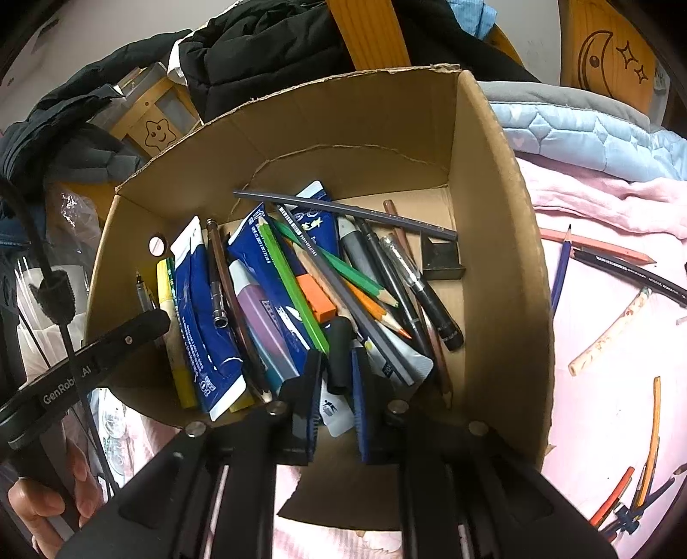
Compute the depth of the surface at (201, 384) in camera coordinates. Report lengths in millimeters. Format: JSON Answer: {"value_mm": 147}
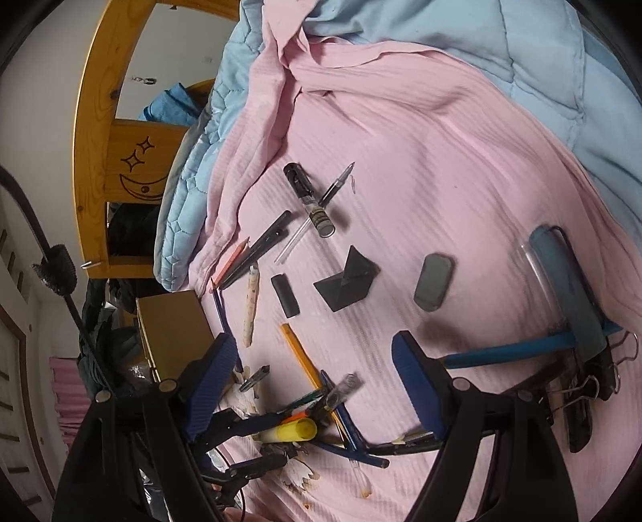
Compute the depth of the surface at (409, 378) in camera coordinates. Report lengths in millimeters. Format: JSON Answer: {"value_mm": 91}
